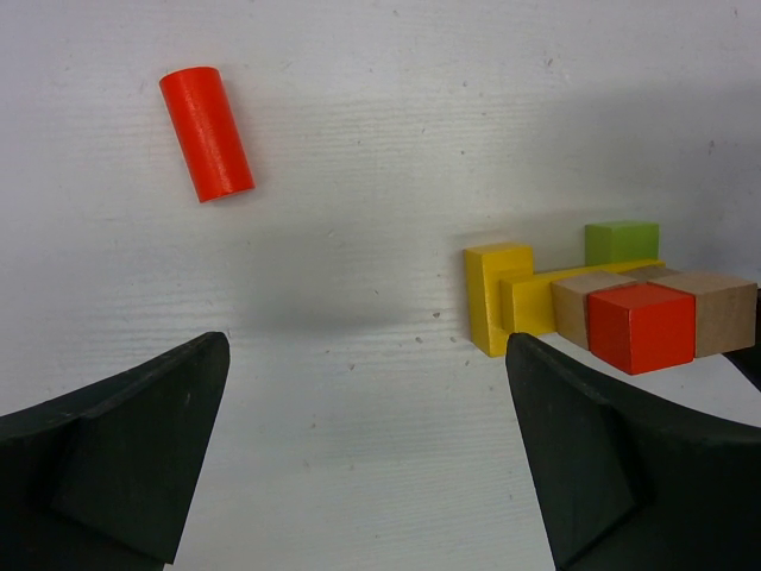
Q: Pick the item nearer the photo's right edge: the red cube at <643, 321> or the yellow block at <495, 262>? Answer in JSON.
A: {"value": "the red cube"}
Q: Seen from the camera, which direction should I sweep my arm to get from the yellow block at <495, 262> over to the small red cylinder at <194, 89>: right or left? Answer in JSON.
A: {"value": "left"}
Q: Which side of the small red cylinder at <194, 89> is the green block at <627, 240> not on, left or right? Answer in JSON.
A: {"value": "left"}
